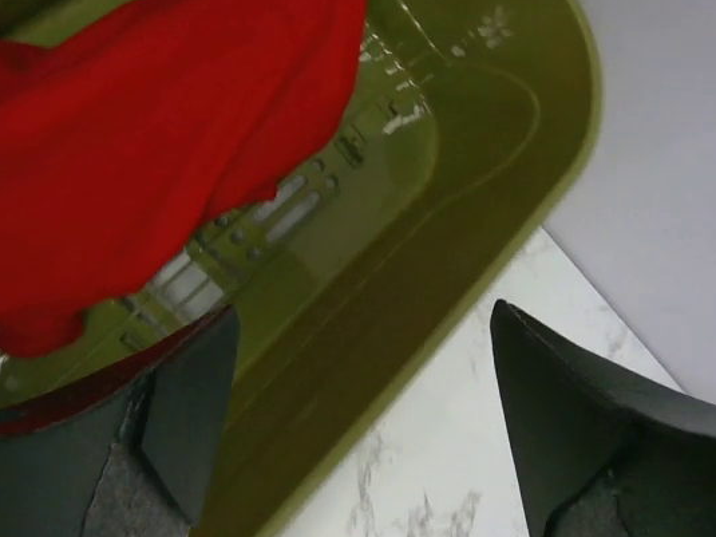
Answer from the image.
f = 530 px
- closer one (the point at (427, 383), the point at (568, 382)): the point at (568, 382)
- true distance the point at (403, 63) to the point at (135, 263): 9.4 in
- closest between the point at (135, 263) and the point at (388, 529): the point at (135, 263)
